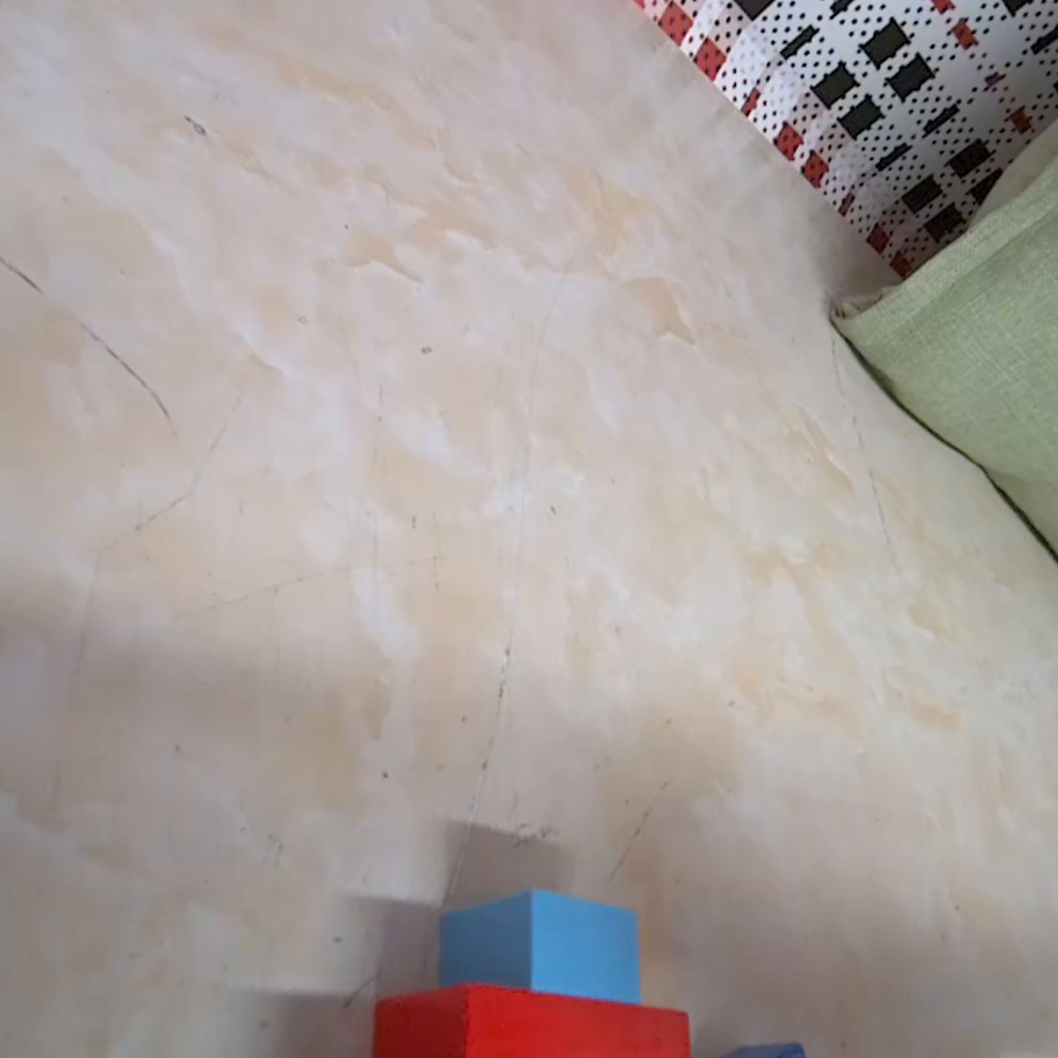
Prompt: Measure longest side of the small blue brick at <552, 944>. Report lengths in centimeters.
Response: about 4.4 centimeters

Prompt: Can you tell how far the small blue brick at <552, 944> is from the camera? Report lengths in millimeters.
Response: about 189 millimeters

